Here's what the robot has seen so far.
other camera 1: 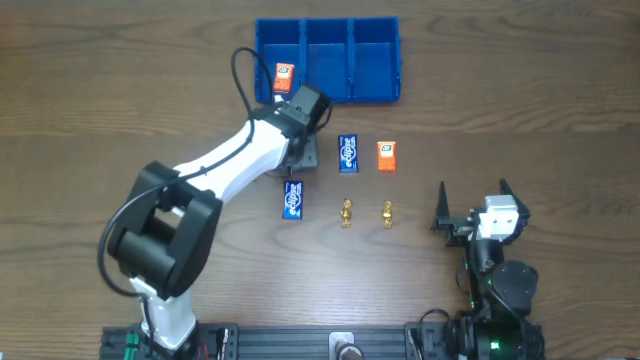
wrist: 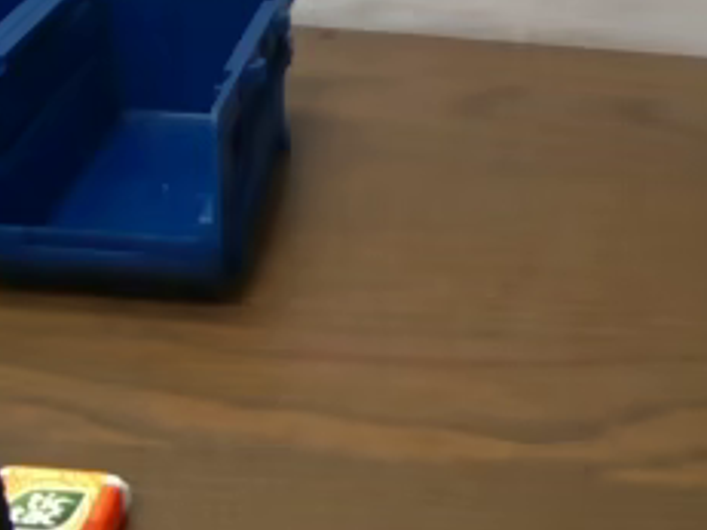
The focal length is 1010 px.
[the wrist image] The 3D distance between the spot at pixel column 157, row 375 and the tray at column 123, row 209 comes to 11cm.
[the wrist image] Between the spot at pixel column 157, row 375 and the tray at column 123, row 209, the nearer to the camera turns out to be the spot at pixel column 157, row 375.
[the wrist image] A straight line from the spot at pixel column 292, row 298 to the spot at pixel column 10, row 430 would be 11cm long.
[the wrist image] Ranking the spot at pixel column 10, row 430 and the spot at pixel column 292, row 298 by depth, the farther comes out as the spot at pixel column 292, row 298.
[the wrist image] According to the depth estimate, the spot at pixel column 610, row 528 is 31cm from the camera.
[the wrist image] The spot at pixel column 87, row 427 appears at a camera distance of 34cm.
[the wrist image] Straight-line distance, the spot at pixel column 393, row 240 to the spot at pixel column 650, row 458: 15cm.
